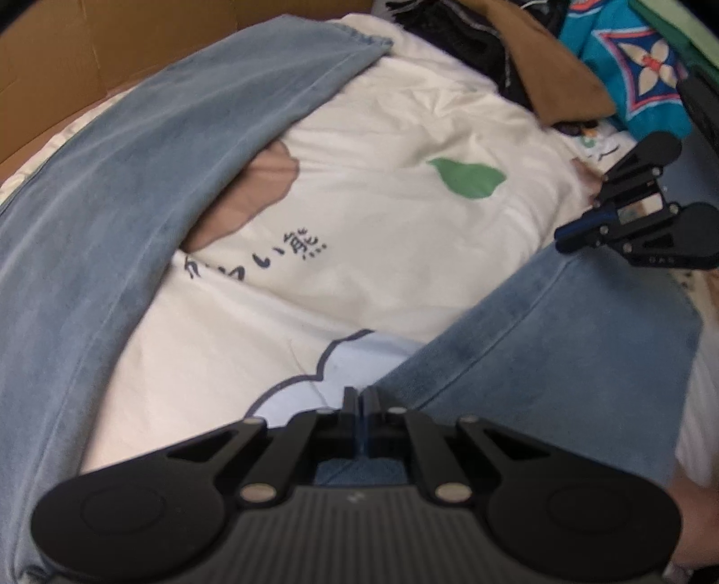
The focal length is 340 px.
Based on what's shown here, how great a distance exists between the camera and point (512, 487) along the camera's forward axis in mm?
55

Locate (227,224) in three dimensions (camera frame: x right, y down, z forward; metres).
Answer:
(-0.077, -0.051, 0.183)

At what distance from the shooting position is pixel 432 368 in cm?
15.0

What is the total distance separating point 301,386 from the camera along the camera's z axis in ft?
0.498

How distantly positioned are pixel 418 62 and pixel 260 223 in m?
0.254

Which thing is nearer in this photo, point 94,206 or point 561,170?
point 94,206

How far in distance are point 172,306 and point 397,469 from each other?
0.139 m

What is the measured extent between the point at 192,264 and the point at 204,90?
0.202 meters

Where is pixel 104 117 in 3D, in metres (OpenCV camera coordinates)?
(-0.251, -0.192, 0.215)

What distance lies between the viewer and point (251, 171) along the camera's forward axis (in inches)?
7.98

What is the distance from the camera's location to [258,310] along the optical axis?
0.163 metres

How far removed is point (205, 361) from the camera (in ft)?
0.497

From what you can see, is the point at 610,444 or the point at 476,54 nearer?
the point at 610,444

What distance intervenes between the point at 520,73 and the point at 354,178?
0.290 meters

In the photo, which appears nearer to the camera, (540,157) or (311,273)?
(311,273)

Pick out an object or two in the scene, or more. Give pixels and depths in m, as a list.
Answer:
- cream printed sheet (405, 148): 0.217 m
- jeans (562, 342): 0.167 m

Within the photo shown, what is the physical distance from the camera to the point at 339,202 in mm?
194

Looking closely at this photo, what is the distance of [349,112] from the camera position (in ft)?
0.767
